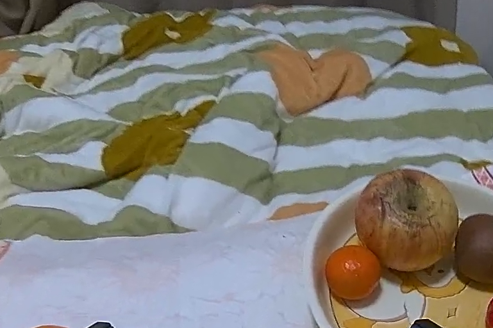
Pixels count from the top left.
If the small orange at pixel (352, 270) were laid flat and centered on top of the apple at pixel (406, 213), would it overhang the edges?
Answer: No
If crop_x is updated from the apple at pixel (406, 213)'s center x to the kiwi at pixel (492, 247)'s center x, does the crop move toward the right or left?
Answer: Right
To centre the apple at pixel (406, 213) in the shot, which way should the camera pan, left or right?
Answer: Right
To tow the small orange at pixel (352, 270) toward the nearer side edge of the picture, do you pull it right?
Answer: Yes
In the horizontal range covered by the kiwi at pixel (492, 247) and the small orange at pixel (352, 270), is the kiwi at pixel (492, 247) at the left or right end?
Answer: Right
